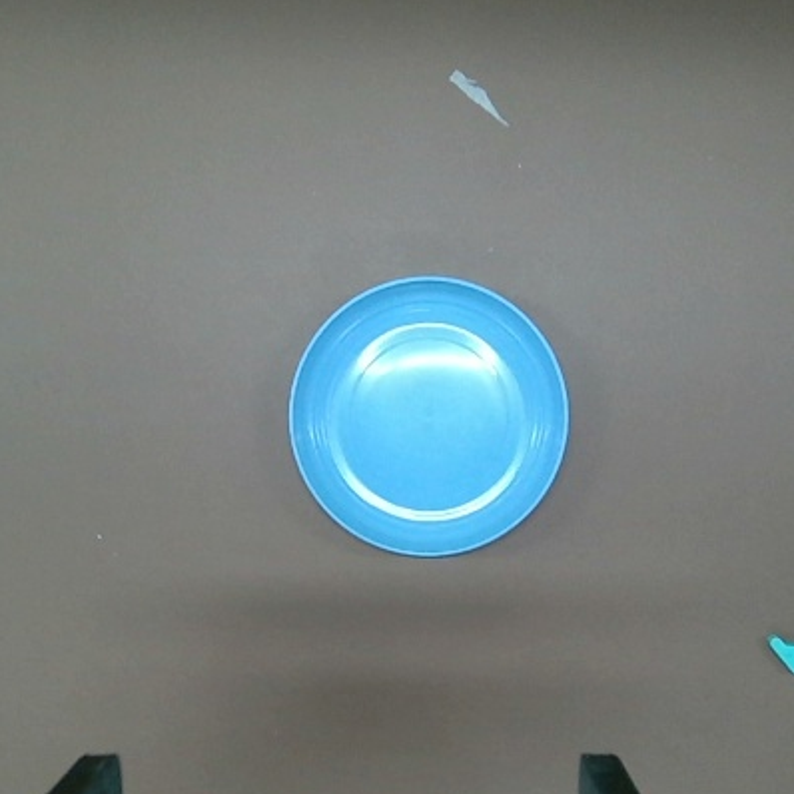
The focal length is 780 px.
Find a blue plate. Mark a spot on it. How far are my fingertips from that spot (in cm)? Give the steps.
Where the fingertips would meet: pixel (352, 771), depth: about 16.4 cm
Blue plate: pixel (427, 401), depth: about 56.1 cm
Ahead = object depth - fingertip depth = 56.1 - 16.4 = 39.7 cm
Right of the fingertips: about 3.0 cm
Down from the fingertips: about -11.8 cm
Straight-line distance = sqrt(ahead^2 + right^2 + down^2) = sqrt(39.7^2 + 3.0^2 + (-11.8)^2) = 41.5 cm
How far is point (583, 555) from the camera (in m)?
0.576
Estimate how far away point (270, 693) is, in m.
0.592
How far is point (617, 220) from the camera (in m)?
0.557
